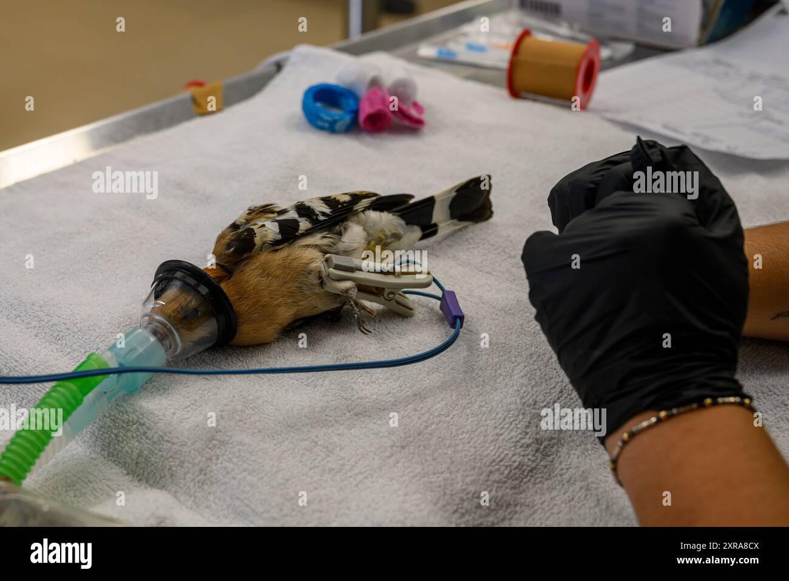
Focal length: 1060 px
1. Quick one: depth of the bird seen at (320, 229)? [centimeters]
55.1cm or so.
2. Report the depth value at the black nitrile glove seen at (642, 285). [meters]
Depth: 0.466m.
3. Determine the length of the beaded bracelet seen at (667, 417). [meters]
Around 0.067m, longest side.
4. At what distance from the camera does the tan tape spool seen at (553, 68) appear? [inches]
Somewhere near 31.4in.
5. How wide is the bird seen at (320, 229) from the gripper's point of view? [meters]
Maybe 0.073m.
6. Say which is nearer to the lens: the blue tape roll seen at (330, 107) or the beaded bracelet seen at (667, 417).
The beaded bracelet is closer.
